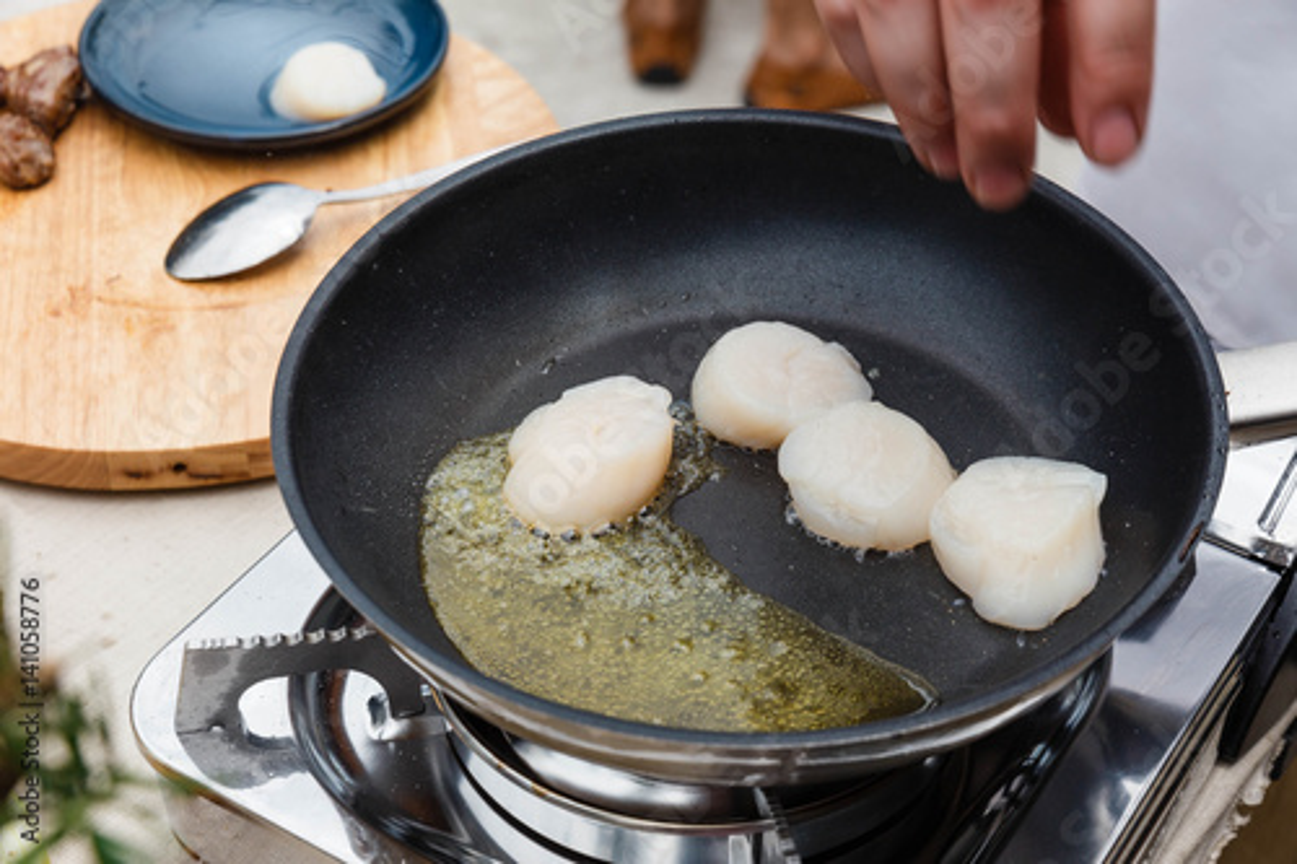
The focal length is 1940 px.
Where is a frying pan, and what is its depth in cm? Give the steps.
Position in the image: (654, 312)
Opposite edges: (289, 351), (1223, 437)
Size in the image = √((1223 − 289)² + (437 − 351)²) = 938 px
True size ≈ 29.7 cm
Depth = focal length × true size / size in the image = 1940 × 29.7 / 938 = 61.4 cm
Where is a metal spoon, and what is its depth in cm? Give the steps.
Position in the image: (273, 221)
Opposite edges: (167, 258), (504, 149)
Size in the image = √((504 − 167)² + (258 − 149)²) = 354 px
True size ≈ 13.6 cm
Depth = focal length × true size / size in the image = 1940 × 13.6 / 354 = 74.5 cm
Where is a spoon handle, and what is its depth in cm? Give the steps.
Position in the image: (408, 180)
Opposite edges: (322, 203), (512, 146)
Size in the image = √((512 − 322)² + (203 − 146)²) = 198 px
True size ≈ 7.9 cm
Depth = focal length × true size / size in the image = 1940 × 7.9 / 198 = 77.4 cm
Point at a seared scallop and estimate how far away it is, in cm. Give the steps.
Position in the image: (865, 476)
Opposite edges: (779, 450), (937, 496)
Size in the image = √((937 − 779)² + (496 − 450)²) = 165 px
True size ≈ 5.0 cm
Depth = focal length × true size / size in the image = 1940 × 5.0 / 165 = 58.8 cm
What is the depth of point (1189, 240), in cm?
75.4
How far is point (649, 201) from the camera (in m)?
0.65
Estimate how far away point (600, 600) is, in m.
0.57
